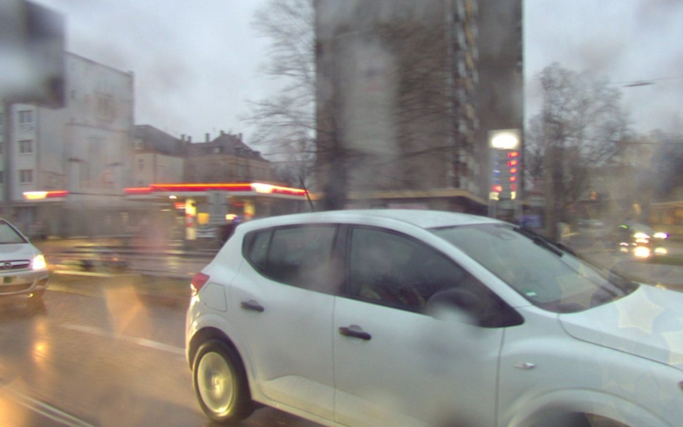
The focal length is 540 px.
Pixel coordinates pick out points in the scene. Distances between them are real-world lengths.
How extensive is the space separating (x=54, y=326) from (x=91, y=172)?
137 inches

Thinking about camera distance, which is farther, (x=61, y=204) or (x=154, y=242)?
(x=154, y=242)

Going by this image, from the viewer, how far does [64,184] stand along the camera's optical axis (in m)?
12.1

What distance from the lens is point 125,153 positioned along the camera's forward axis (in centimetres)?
1323

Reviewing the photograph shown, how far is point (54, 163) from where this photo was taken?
12.4 meters

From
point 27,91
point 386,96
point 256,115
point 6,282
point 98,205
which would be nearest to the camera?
point 386,96

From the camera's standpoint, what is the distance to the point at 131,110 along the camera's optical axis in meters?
12.9

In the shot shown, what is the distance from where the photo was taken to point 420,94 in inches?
311

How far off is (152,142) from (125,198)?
1491mm

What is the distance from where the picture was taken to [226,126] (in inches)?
538

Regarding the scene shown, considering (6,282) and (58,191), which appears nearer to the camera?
(6,282)

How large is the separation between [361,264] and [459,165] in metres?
13.8

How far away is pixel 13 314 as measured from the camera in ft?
38.6

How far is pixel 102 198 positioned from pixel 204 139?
2.74 m

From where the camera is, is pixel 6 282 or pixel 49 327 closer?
pixel 6 282

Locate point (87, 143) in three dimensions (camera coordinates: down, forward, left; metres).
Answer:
(-1.57, 12.56, 5.86)

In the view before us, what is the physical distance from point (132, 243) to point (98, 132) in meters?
2.65

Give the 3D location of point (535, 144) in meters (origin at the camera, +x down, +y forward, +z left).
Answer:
(-2.07, 16.53, -6.03)

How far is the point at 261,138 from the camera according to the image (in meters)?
29.1

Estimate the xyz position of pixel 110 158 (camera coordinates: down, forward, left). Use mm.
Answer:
(-1286, 12966, 5507)

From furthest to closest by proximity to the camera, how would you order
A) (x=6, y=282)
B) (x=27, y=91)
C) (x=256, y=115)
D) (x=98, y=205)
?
(x=256, y=115) > (x=98, y=205) > (x=27, y=91) > (x=6, y=282)

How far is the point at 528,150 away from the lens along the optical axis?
16.6 metres

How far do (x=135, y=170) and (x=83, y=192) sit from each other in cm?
125
